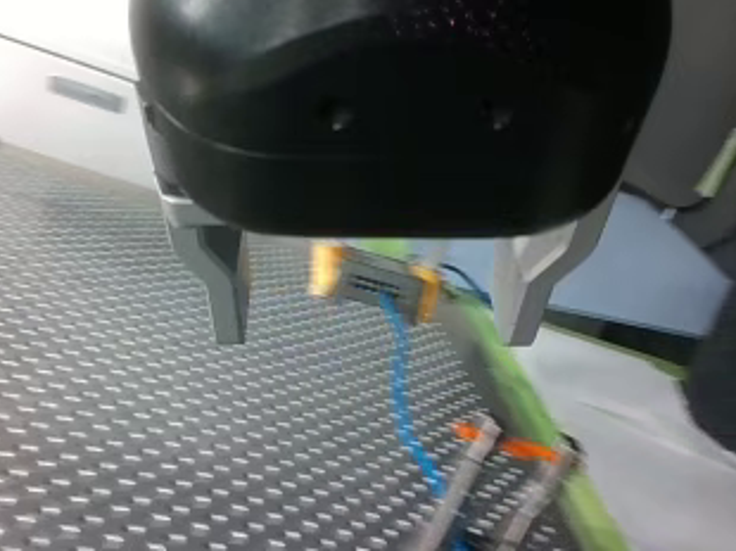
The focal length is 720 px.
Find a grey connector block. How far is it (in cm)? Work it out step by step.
Position in the image: (373, 274)
Edges: (339, 269), (420, 297)
Span in the image = √((420 - 339)² + (297 - 269)²) = 86 px
True span ≈ 4.4 cm
Distance from the camera = focal length × true span / span in the image = 720 × 4.4 / 86 = 36.8 cm
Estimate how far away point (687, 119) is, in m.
1.282
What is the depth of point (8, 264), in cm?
53.3
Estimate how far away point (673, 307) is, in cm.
101.3
